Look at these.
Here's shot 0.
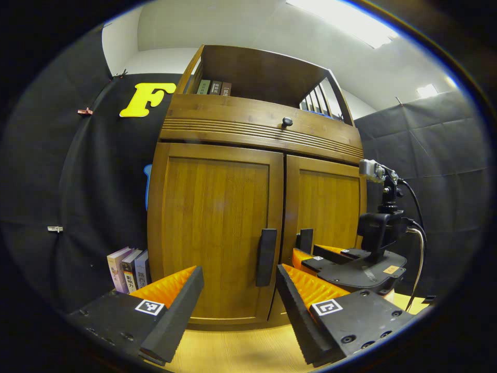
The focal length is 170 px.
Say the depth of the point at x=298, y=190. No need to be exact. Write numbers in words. Three hundred seventy millimetres
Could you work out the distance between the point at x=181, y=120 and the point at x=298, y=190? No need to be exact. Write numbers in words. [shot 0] Three hundred twenty-nine millimetres
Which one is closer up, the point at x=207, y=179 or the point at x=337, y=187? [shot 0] The point at x=207, y=179
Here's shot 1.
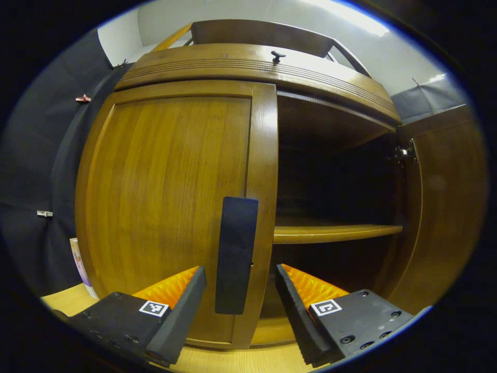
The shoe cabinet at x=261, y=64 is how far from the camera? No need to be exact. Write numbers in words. Two hundred five millimetres
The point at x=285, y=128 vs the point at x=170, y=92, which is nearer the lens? The point at x=170, y=92
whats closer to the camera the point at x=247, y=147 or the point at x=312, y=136 The point at x=247, y=147
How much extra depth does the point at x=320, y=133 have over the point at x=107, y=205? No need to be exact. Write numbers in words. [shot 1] One hundred ninety-four millimetres
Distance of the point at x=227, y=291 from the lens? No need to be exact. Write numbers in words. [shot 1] One hundred thirty-one millimetres
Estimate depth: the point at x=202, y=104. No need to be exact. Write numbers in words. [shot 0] Three hundred fifty-five millimetres
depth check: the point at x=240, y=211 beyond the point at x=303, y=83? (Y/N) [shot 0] N
